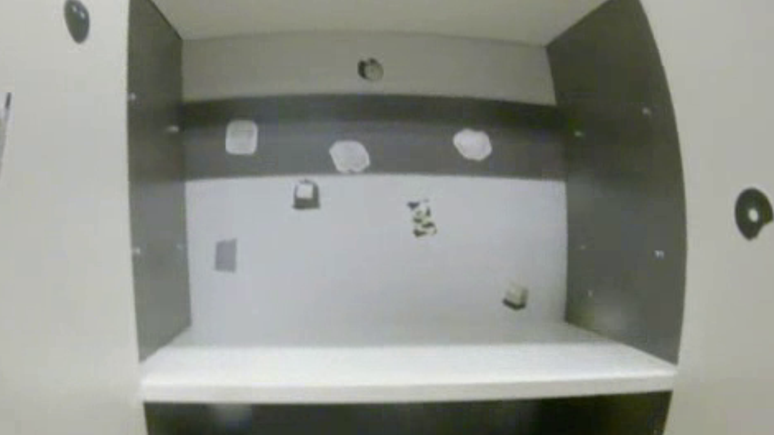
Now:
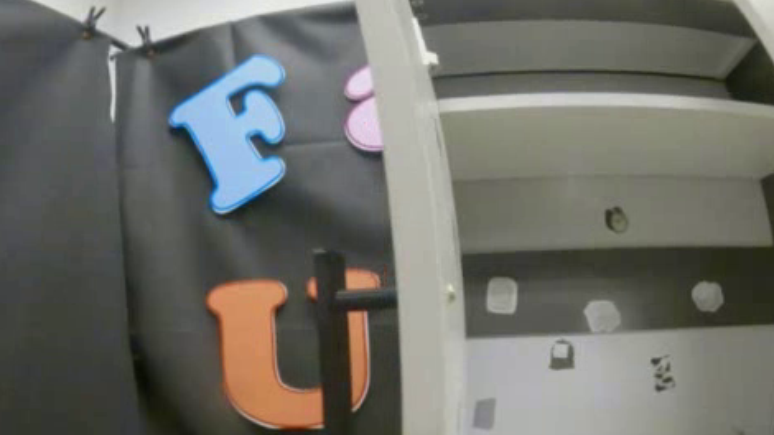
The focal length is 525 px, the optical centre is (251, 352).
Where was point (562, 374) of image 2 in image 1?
[306, 215]
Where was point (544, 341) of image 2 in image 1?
[286, 182]
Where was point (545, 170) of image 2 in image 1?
[288, 17]
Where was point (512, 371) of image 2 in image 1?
[252, 211]
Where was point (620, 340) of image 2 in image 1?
[371, 182]
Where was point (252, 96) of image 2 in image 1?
out of view
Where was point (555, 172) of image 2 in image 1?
[301, 20]
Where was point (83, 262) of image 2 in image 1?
out of view
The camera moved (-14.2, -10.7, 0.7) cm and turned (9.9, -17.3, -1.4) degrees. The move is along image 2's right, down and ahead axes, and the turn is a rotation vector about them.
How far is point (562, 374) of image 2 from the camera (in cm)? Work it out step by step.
Same point in image 1: (306, 215)
Lens distortion: too large to triangulate
Depth by eye ≈ 57.8 cm
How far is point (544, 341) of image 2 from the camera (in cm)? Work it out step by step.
Same point in image 1: (286, 182)
Lens distortion: too large to triangulate
Depth by eye ≈ 58.4 cm
